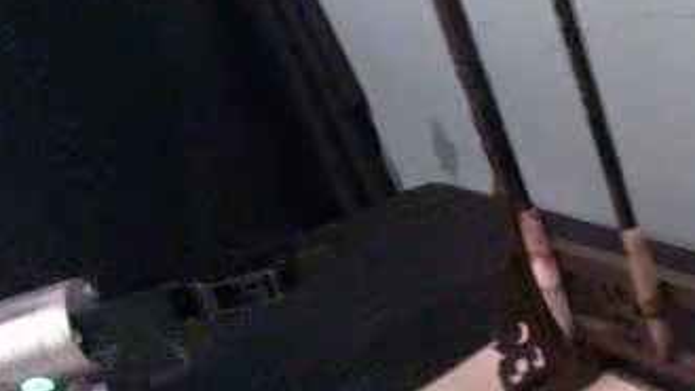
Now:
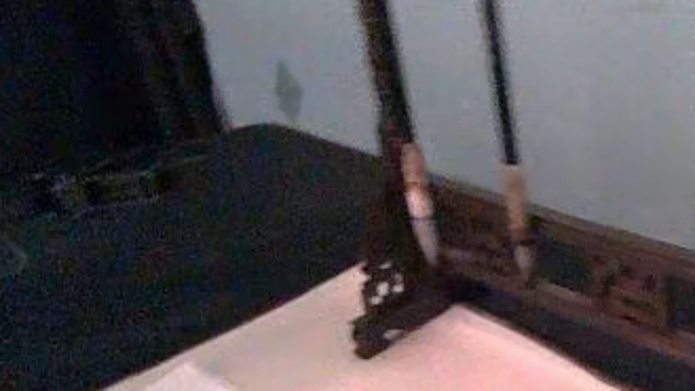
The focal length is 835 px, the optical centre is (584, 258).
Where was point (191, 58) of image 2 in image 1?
[357, 127]
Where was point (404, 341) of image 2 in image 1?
out of view
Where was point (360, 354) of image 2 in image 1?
out of view
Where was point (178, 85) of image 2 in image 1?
[348, 155]
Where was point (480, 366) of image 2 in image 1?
out of view
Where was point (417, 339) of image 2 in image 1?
out of view
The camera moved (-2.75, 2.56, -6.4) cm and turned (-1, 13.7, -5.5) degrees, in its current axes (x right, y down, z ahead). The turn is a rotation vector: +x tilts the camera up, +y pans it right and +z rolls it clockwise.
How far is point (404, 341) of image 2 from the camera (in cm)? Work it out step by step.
Same point in image 1: out of view, so can't triangulate
Depth by eye ≈ 53.6 cm
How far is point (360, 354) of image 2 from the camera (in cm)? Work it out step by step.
Same point in image 1: out of view, so can't triangulate
Depth by eye ≈ 52.0 cm
